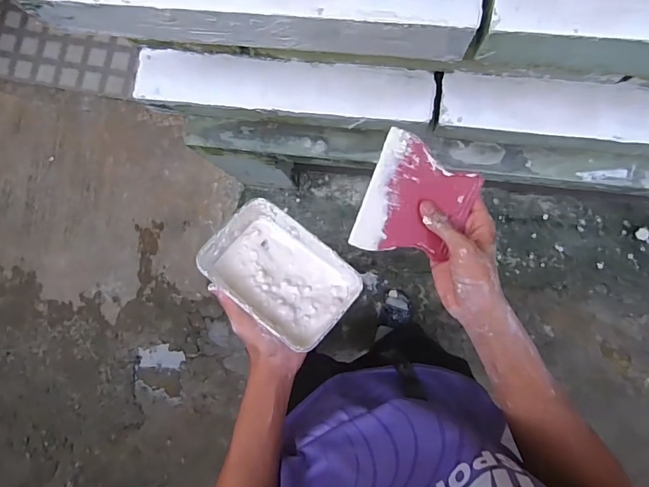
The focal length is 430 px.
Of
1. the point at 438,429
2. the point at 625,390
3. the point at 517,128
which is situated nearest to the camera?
the point at 438,429

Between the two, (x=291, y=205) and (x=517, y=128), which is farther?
(x=291, y=205)

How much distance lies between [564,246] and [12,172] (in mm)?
2090

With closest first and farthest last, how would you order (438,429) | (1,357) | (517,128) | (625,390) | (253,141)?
(438,429) < (517,128) < (253,141) < (625,390) < (1,357)

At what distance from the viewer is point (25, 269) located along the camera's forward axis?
64.12 inches

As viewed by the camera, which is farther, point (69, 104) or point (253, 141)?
point (69, 104)

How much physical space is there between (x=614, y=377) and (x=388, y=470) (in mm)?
1361

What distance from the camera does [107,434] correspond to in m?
1.538

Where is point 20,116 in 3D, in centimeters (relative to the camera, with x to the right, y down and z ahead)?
(-120.0, -50.0, 167.3)

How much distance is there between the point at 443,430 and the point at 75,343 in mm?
1572

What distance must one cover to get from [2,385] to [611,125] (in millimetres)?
2014

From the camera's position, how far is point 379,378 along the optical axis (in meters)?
0.576

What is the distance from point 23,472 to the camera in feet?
5.022

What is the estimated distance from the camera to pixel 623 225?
4.634ft

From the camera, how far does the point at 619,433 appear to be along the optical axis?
1420mm

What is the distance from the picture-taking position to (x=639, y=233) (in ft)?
4.594

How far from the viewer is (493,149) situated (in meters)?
0.961

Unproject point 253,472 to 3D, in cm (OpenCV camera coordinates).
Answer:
(-7.7, 24.9, 46.2)

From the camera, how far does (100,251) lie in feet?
5.263

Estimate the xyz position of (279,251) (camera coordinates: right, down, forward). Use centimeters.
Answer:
(-5.6, 0.9, 52.6)

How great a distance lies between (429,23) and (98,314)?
5.180ft

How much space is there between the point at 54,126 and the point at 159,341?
944 millimetres

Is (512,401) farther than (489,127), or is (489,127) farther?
(489,127)
